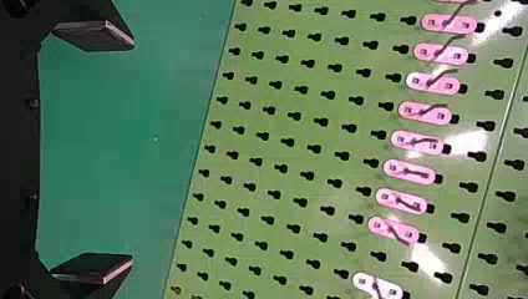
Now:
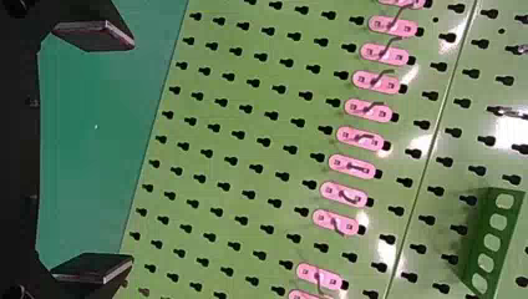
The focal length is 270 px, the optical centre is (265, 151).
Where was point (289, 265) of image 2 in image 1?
[344, 275]
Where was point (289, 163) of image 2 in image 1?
[341, 170]
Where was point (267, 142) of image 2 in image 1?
[317, 149]
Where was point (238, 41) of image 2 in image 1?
[284, 49]
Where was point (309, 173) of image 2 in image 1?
[363, 180]
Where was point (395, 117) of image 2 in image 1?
[455, 119]
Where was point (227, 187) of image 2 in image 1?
[277, 195]
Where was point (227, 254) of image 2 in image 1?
[279, 263]
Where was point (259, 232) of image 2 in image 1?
[312, 240]
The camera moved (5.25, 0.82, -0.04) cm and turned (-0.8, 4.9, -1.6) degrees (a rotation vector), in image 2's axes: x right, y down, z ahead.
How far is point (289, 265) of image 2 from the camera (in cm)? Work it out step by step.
Match in image 1: (344, 275)
Lens distortion: small
Without the rotation = (344, 275) rotated by (0.8, -4.9, 1.6) degrees = (316, 270)
Parallax in x = 316 − 289 = 27 px
Pixels from centre = 316 − 265 = 51 px
Depth = (focal length × move right − pixels from centre × move ahead) ÷ parallax = (270 × 5.25 − 51 × (-0.04)) ÷ 27 = (1417.5 − (-2.04)) ÷ 27 = 1419.54 ÷ 27 = 52.6 cm
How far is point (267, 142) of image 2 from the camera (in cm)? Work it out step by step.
Match in image 1: (317, 149)
Lens distortion: small
Without the rotation = (317, 149) rotated by (0.8, -4.9, 1.6) degrees = (293, 146)
Parallax in x = 293 − 267 = 26 px
Pixels from centre = 293 − 265 = 28 px
Depth = (focal length × move right − pixels from centre × move ahead) ÷ parallax = (270 × 5.25 − 28 × (-0.04)) ÷ 26 = (1417.5 − (-1.12)) ÷ 26 = 1418.62 ÷ 26 = 54.6 cm
